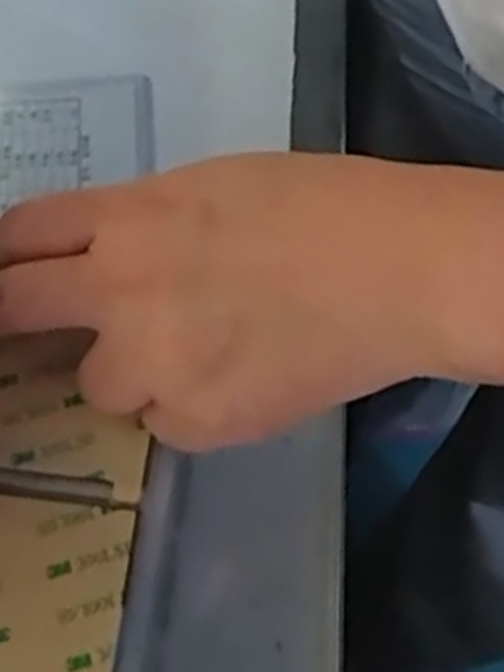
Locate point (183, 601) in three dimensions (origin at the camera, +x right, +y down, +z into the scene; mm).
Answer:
(-26, 101, 372)

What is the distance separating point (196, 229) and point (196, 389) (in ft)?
0.142

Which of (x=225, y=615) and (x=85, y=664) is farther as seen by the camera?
(x=225, y=615)

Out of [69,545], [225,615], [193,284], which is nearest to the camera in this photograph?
[193,284]

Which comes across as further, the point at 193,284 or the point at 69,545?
the point at 69,545

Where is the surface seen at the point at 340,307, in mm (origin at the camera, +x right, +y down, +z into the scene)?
(23, -8, 242)

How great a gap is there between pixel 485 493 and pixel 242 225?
0.415 m

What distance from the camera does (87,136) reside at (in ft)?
1.434

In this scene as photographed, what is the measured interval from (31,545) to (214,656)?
0.112m

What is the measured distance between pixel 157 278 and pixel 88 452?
69 mm

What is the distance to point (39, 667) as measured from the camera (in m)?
0.270

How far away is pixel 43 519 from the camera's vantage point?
28.4cm

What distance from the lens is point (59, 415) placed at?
0.294 metres

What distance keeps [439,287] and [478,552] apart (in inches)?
17.83

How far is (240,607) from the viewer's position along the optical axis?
0.367 metres

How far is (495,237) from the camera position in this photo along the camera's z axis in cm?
23.2

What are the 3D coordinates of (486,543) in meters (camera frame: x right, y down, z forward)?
(0.158, 0.138, 0.642)

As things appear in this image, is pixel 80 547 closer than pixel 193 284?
No

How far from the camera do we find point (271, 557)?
37.3 centimetres

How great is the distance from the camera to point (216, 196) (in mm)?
255

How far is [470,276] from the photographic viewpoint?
23.3 cm

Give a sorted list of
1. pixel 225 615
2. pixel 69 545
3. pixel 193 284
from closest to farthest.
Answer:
pixel 193 284 → pixel 69 545 → pixel 225 615

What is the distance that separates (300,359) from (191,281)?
36mm
